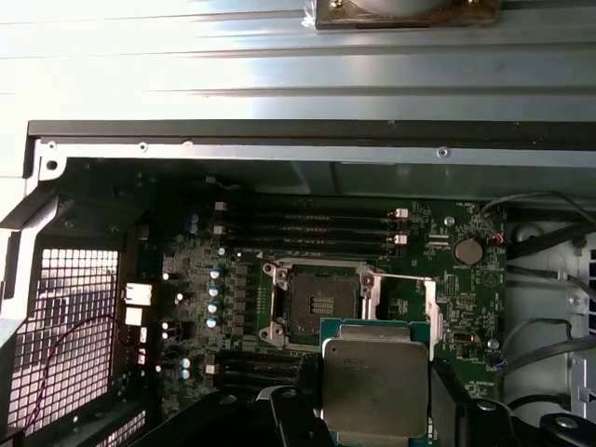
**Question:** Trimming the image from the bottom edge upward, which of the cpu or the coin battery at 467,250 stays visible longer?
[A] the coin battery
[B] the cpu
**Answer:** A

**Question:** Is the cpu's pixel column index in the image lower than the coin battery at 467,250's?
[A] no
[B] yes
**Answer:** B

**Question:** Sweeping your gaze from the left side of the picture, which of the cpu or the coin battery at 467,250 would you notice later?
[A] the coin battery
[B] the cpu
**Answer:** A

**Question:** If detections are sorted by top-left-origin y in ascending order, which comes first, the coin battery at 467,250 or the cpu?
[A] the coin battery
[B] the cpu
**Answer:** A

